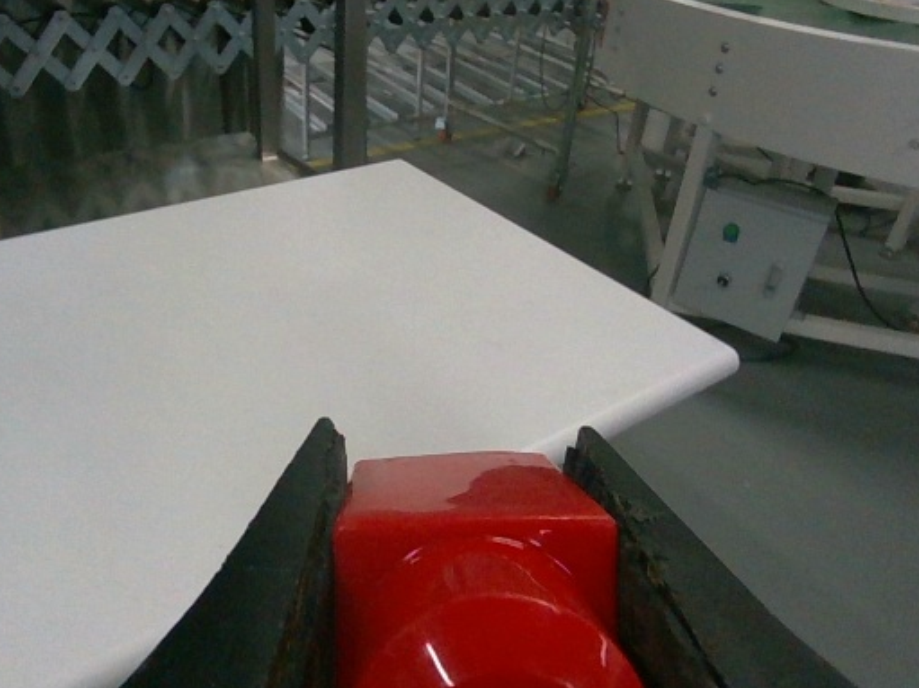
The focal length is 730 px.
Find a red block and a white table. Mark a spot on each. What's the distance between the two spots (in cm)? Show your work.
Red block: pixel (475, 548), depth ≈ 7.5 cm
White table: pixel (162, 360), depth ≈ 55.2 cm
Offset in the image plane ≈ 17.9 cm
Depth offset = 55.2 - 7.5 = 47.7 cm
Straight-line distance = √(offset in the image plane² + depth offset²) = √(17.9² + 47.7²) = 50.9 cm
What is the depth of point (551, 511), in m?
0.08
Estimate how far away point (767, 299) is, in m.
1.63
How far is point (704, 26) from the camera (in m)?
1.51
